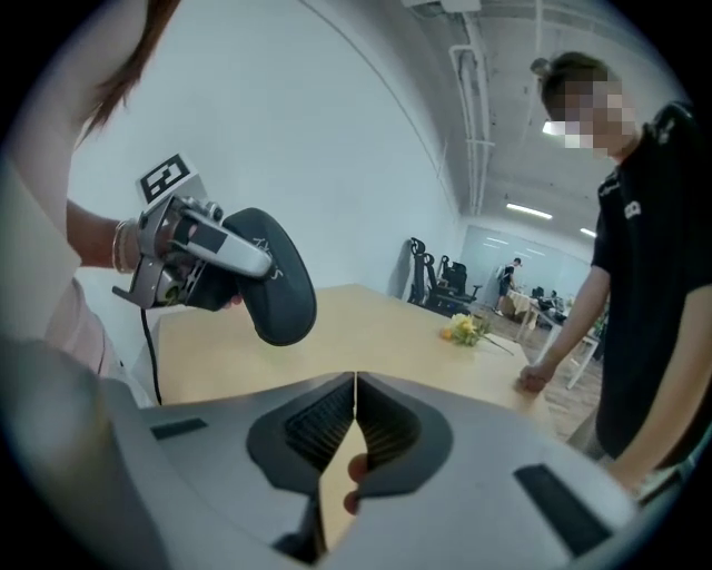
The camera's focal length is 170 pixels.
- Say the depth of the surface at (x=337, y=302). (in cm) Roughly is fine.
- 73 cm
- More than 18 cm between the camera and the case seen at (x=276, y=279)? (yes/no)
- no
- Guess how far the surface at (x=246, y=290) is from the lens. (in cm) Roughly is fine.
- 14 cm
